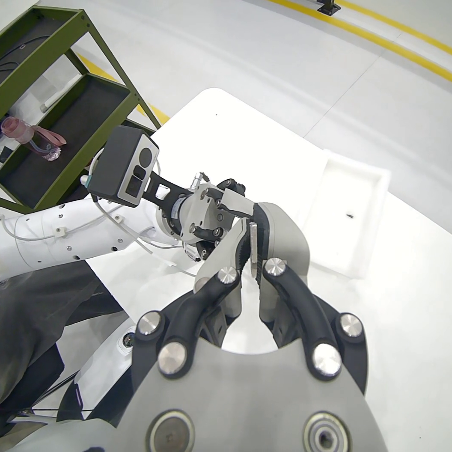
**3 inches of clearance, enough for the shallow white tray located at (x=354, y=206)?**
no

**Compute the norm of the vector from the green metal shelf located at (x=78, y=87) to the shallow white tray located at (x=354, y=206). I need it in inches. Roughly is fine. Digits only.**
51

**Which sits further from the lens, the key located at (x=252, y=247) or the shallow white tray located at (x=354, y=206)?**
shallow white tray

